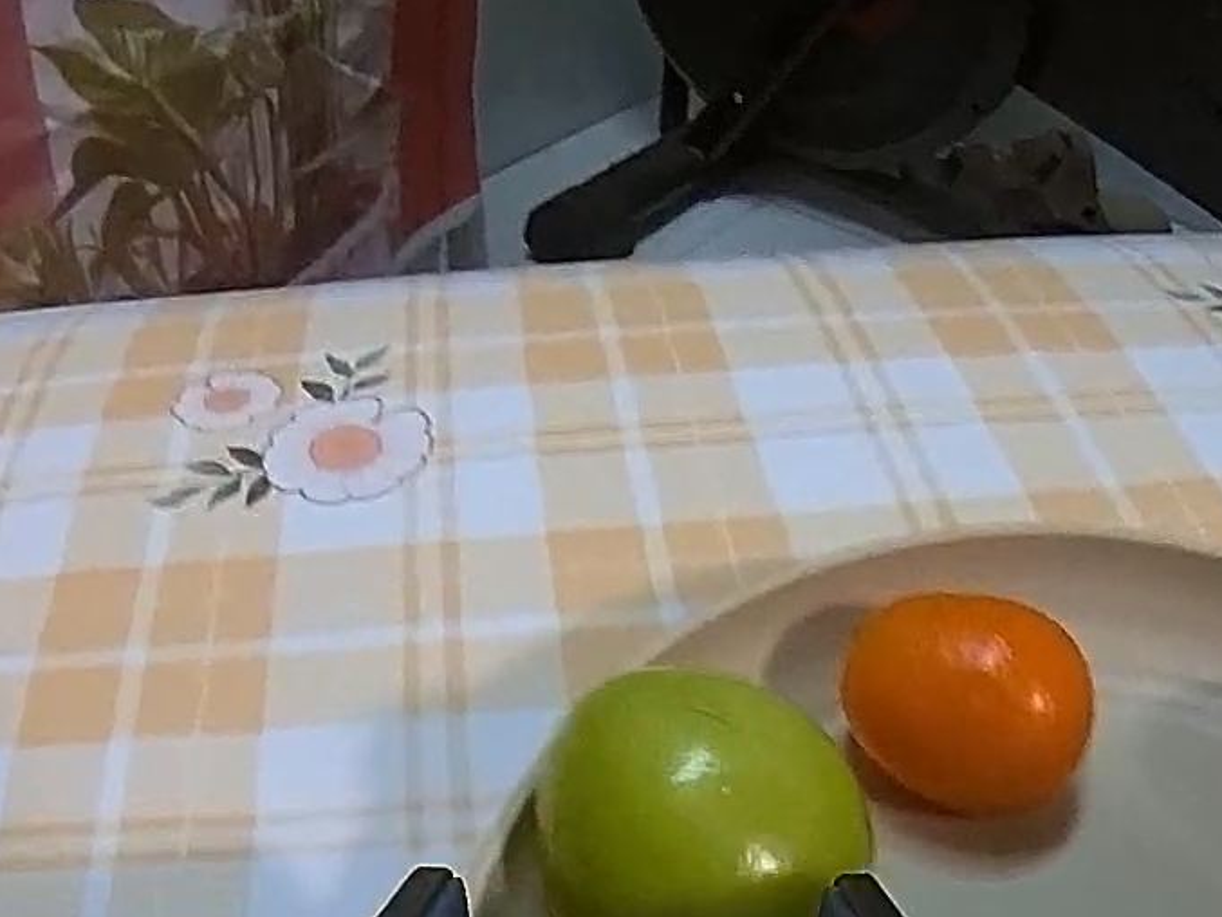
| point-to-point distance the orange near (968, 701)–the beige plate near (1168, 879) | 4.8 cm. |
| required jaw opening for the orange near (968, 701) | 4.0 cm. |
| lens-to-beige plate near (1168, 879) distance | 20.7 cm. |
